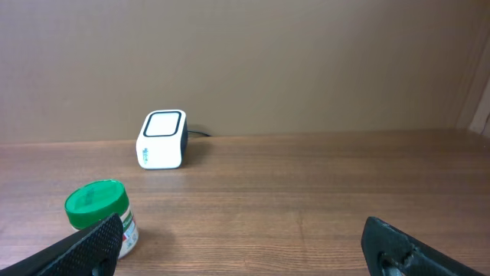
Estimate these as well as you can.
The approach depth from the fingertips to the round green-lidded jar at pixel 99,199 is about 15.9 centimeters.
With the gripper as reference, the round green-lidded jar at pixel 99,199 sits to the left.
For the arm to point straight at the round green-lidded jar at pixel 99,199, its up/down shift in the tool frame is 11.5 centimeters down.
